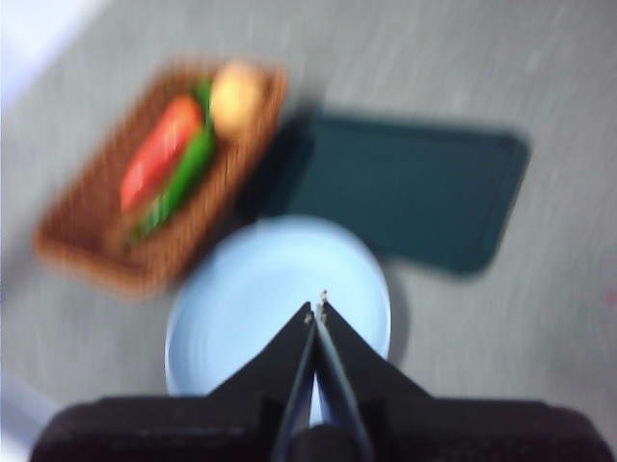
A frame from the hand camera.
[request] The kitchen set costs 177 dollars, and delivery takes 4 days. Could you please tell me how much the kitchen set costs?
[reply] 177 dollars
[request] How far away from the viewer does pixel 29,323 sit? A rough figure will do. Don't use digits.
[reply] nineteen inches
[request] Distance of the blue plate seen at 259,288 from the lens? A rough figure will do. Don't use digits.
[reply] sixteen inches
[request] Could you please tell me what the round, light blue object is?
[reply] It is a plate.
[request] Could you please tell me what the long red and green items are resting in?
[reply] They are resting in a brown wicker basket.
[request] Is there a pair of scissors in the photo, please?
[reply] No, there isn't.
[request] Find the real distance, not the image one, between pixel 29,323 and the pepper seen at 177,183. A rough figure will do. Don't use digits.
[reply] nine inches
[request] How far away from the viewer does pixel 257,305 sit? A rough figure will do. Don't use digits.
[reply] sixteen inches
